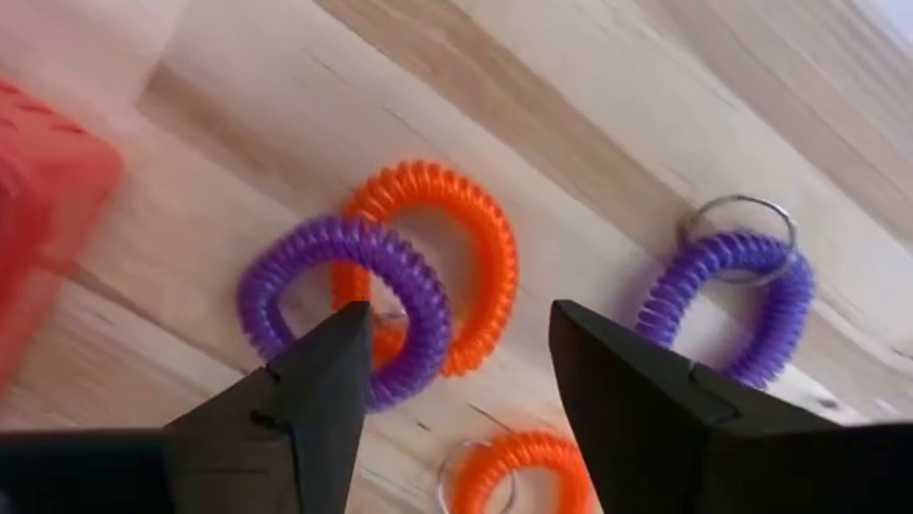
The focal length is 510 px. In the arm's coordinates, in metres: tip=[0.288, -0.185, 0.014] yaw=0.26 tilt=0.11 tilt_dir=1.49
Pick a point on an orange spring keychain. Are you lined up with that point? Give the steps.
Orange spring keychain: at (420, 184)
Spot straight below the gripper: (456, 280)
Error right in the image ≈ -0.010 m
Error up in the image ≈ 0.026 m
Image right, in the arm's axes = (cos(yaw), sin(yaw)) = (cos(0.26), sin(0.26)) = (0.966, 0.257)
Image up, in the arm's axes = (-sin(yaw), cos(yaw)) = (-0.257, 0.966)
Move = error right · image right + error up · image up = -0.010 · (0.966, 0.257) + 0.026 · (-0.257, 0.966) = (-0.016, 0.023) m
Goal = tip + move = (0.288, -0.185) + (-0.016, 0.023) = (0.272, -0.162) m
Length of the move = √((-0.016)² + 0.023²) = 0.028 m
Lined up (within 0.02 m)? 0.028 ≥ 0.02, so no
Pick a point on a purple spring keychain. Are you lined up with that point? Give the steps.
Purple spring keychain: at (329, 238)
Spot straight below the gripper: (456, 280)
Error right in the image ≈ -0.030 m
Error up in the image ≈ 0.014 m
Image right, in the arm's axes = (cos(yaw), sin(yaw)) = (cos(0.26), sin(0.26)) = (0.966, 0.257)
Image up, in the arm's axes = (-sin(yaw), cos(yaw)) = (-0.257, 0.966)
Move = error right · image right + error up · image up = -0.030 · (0.966, 0.257) + 0.014 · (-0.257, 0.966) = (-0.033, 0.006) m
Goal = tip + move = (0.288, -0.185) + (-0.033, 0.006) = (0.255, -0.179) m
Length of the move = √((-0.033)² + 0.006²) = 0.034 m
Lined up (within 0.02 m)? 0.034 ≥ 0.02, so no
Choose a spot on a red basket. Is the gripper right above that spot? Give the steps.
Red basket: at (10, 163)
Spot straight below the gripper: (456, 280)
Error right in the image ≈ -0.065 m
Error up in the image ≈ 0.037 m
Image right, in the arm's axes = (cos(yaw), sin(yaw)) = (cos(0.26), sin(0.26)) = (0.966, 0.257)
Image up, in the arm's axes = (-sin(yaw), cos(yaw)) = (-0.257, 0.966)
Move = error right · image right + error up · image up = -0.065 · (0.966, 0.257) + 0.037 · (-0.257, 0.966) = (-0.072, 0.019) m
Goal = tip + move = (0.288, -0.185) + (-0.072, 0.019) = (0.216, -0.166) m
Length of the move = √((-0.072)² + 0.019²) = 0.074 m
Lined up (within 0.02 m)? 0.074 ≥ 0.02, so no
